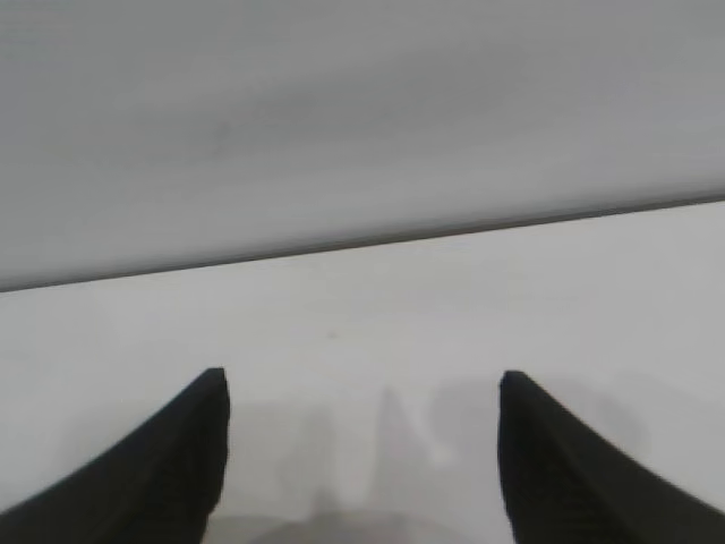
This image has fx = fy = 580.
Question: Could you estimate how far the spot at [663, 52] is from the camera?
A. 461 mm B. 280 mm C. 1256 mm D. 761 mm
Answer: B

Question: Guess how far the spot at [474, 325] is from the lens.
A. 297 mm B. 433 mm
Answer: A

Question: If I drew a straight line from the spot at [506, 355] to the spot at [595, 181], how long would it be?
A. 250 mm B. 142 mm C. 80 mm D. 46 mm
Answer: B

Question: From this vantage point, how far off is the spot at [595, 181]?
A. 359 mm B. 536 mm
Answer: A

Question: Which of the spot at [506, 355] and the spot at [562, 496] is the camera farther from?
A. the spot at [562, 496] B. the spot at [506, 355]
Answer: B

Question: how about the spot at [259, 44], is it farther than 600 mm from the camera
A. Yes B. No
Answer: B

